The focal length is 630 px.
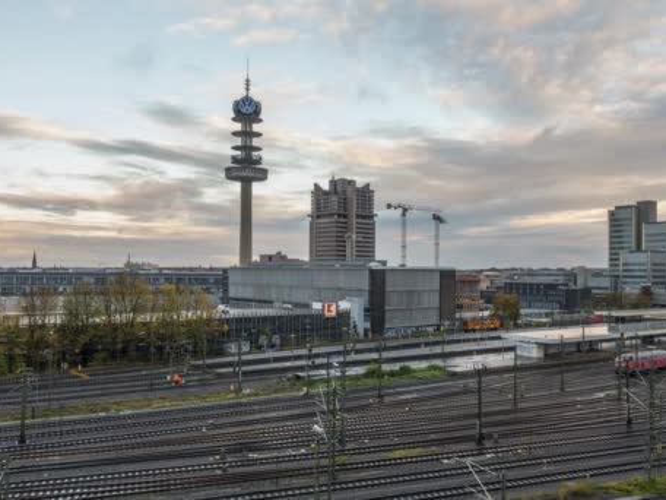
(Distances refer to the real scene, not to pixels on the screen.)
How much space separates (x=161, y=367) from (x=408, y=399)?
34.0 metres

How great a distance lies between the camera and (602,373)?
72041 millimetres

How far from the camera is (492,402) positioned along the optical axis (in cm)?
5571

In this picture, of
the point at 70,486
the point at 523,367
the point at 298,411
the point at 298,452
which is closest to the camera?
the point at 70,486

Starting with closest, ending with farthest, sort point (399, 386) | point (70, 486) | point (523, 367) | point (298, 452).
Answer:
point (70, 486) → point (298, 452) → point (399, 386) → point (523, 367)

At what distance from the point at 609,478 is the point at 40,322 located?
66.6 metres

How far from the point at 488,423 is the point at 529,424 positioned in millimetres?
3025

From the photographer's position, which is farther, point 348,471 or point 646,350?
point 646,350

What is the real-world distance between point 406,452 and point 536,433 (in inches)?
440

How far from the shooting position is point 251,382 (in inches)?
2616

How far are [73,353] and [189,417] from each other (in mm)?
33882

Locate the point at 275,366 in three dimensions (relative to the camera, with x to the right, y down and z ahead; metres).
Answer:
(-6.92, 13.99, 75.79)

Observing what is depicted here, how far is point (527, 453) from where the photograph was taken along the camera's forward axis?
39279 mm

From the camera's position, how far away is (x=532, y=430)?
148 feet

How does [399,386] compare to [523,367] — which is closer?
[399,386]

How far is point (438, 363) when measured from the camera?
261 feet

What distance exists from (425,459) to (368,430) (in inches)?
318

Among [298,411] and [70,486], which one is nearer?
[70,486]

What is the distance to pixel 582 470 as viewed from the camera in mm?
35921

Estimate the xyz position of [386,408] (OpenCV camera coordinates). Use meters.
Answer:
(4.54, 13.48, 53.32)

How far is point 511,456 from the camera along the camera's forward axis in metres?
38.6

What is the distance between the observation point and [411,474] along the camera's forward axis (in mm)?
35039

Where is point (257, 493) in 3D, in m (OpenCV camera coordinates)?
(-3.82, 12.37, 32.04)
